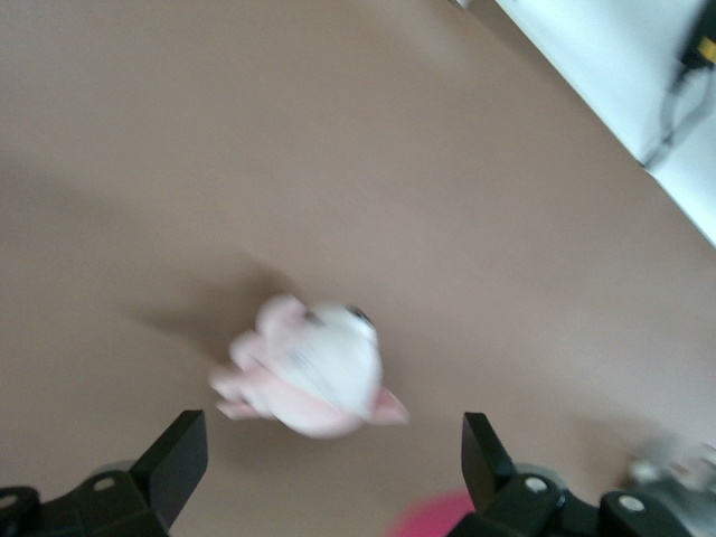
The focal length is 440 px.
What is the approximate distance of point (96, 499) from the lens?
10.0 centimetres

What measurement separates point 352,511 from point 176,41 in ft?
1.907

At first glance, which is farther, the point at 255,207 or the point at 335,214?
the point at 335,214

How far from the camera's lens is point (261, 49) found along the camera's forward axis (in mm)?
407

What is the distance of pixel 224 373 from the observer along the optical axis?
468mm

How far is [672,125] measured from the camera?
23.36 inches

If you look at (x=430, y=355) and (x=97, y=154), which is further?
(x=430, y=355)

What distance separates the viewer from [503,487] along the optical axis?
10.8 centimetres

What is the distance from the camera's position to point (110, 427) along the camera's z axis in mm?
438

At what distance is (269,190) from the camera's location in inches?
17.34

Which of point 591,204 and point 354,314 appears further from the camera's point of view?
point 591,204

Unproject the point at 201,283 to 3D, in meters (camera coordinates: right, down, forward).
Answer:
(-0.161, 0.010, 0.438)

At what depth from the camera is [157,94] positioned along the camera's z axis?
385mm

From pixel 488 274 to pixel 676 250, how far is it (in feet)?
1.215

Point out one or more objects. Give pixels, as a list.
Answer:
- pink toy [441,516]

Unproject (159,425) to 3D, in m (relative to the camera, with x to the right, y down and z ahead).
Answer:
(-0.214, 0.161, 0.456)

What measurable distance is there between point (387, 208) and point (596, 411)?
52.2 cm

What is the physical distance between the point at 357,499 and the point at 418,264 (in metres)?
0.325
